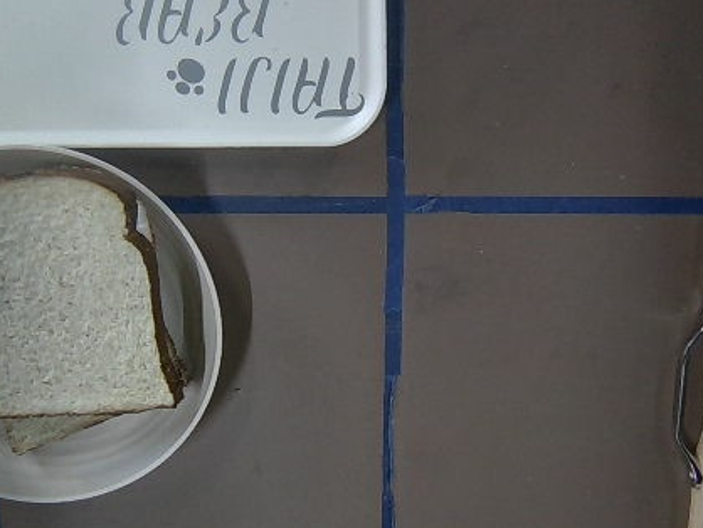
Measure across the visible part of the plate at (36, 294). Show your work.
Real span: about 20.2 cm
Endpoints: (36, 147), (36, 500)
Span in pixels = 500 - 147 = 353 px
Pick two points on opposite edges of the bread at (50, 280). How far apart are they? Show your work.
Real span: about 14.1 cm
Endpoints: (19, 176), (93, 422)
Span in pixels = sqrt((93 - 19)^2 + (422 - 176)^2) = 257 px
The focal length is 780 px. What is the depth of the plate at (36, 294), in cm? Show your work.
Depth = focal length * real span / span in pixels = 780 * 20.2 / 353 = 44.6 cm
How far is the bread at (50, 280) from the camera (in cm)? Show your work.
Depth = focal length * real span / span in pixels = 780 * 14.1 / 257 = 42.8 cm
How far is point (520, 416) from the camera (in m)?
0.48
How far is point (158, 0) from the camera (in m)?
0.42
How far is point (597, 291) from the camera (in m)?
0.46
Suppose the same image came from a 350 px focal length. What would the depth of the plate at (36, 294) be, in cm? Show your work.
Depth = focal length * real span / span in pixels = 350 * 20.2 / 353 = 20.0 cm
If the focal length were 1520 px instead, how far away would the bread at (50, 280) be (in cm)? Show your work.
Depth = focal length * real span / span in pixels = 1520 * 14.1 / 257 = 83.4 cm
